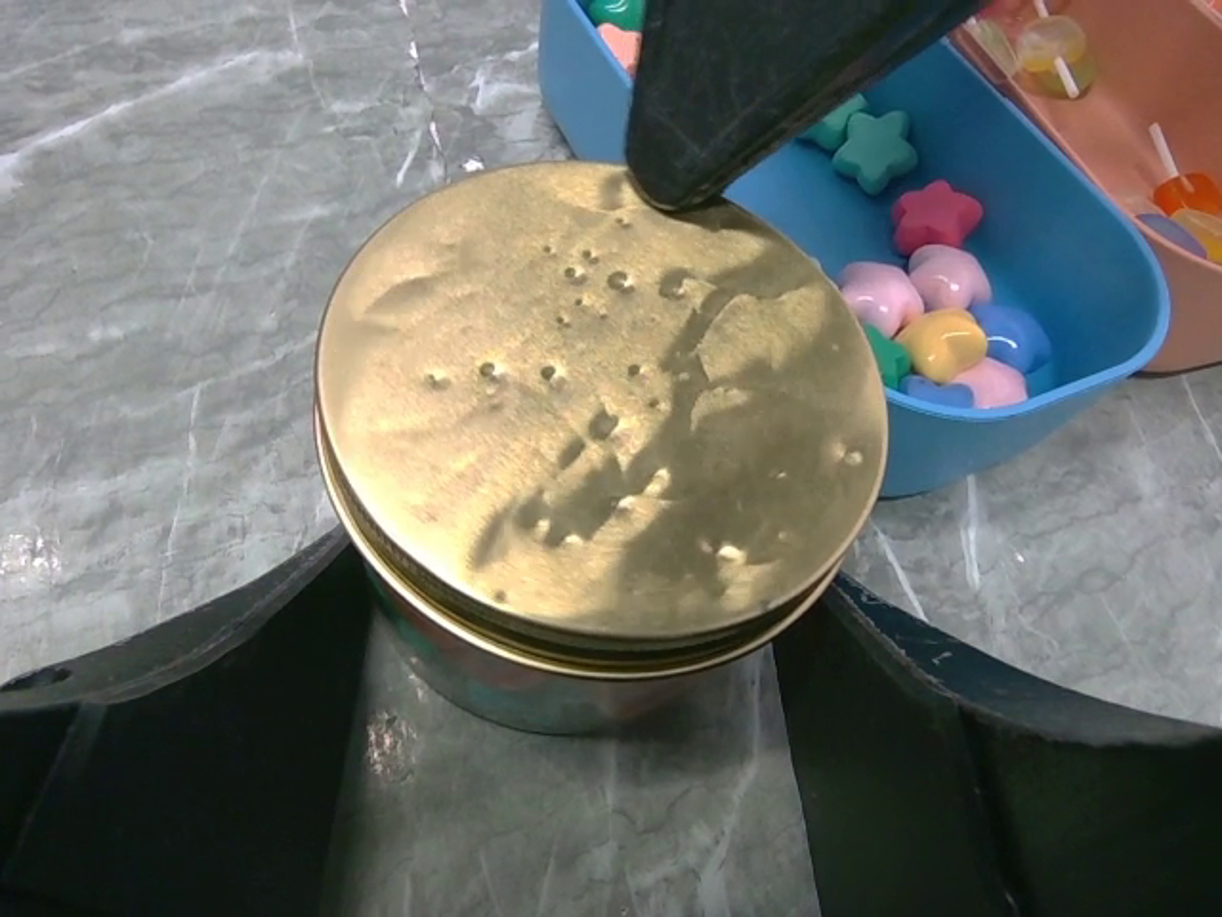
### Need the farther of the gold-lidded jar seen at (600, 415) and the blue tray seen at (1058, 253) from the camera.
the blue tray

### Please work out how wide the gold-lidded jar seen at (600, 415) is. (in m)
Roughly 0.080 m.

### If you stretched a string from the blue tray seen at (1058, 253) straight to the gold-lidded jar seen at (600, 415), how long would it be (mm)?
Estimated: 158 mm.

